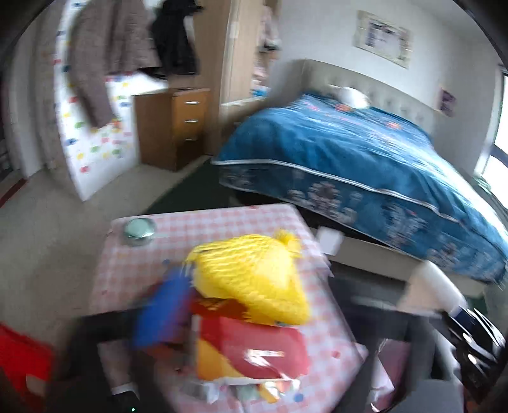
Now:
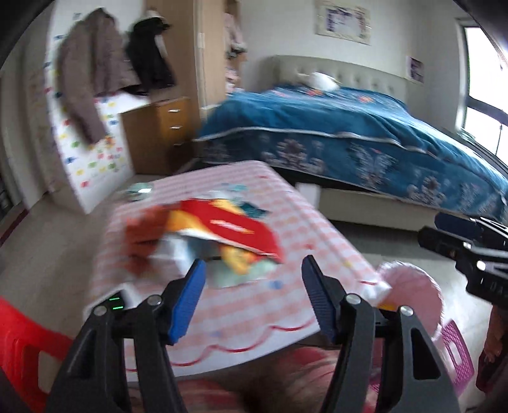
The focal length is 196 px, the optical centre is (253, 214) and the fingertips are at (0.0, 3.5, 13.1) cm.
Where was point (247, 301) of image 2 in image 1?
[267, 411]
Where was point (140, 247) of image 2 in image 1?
[151, 347]
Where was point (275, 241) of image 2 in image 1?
[304, 352]
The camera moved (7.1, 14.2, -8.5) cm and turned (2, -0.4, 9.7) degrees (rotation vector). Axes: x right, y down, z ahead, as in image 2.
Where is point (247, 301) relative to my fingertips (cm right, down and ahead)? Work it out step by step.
Match in image 1: (267, 411)
Lens distortion: too large to triangulate
Estimated depth: about 22.5 cm
Right of the camera: about -0.8 cm
Down from the camera: about 10.6 cm
Offset = (right, down, depth) - fingertips = (-0.8, 10.6, 22.5) - (0.0, 3.5, 13.1) = (-0.8, 7.1, 9.4) cm
Between the fingers? no
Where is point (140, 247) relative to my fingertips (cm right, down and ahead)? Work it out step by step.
Match in image 1: (151, 347)
Lens distortion: too large to triangulate
Estimated depth: about 26.0 cm
Right of the camera: about -17.2 cm
Down from the camera: about 4.9 cm
Offset = (right, down, depth) - fingertips = (-17.2, 4.9, 26.0) - (0.0, 3.5, 13.1) = (-17.2, 1.4, 12.9) cm
Between the fingers? no
